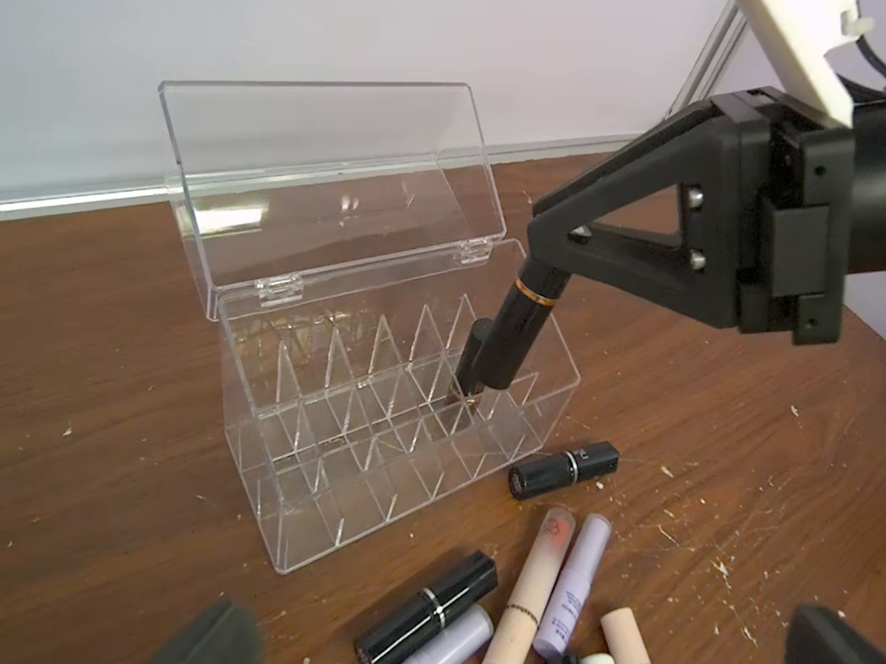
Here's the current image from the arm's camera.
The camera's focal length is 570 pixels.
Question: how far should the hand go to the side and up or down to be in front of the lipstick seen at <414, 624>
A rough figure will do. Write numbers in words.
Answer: left by five centimetres; down by seventeen centimetres

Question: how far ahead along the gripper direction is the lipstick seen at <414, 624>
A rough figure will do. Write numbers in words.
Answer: twelve centimetres

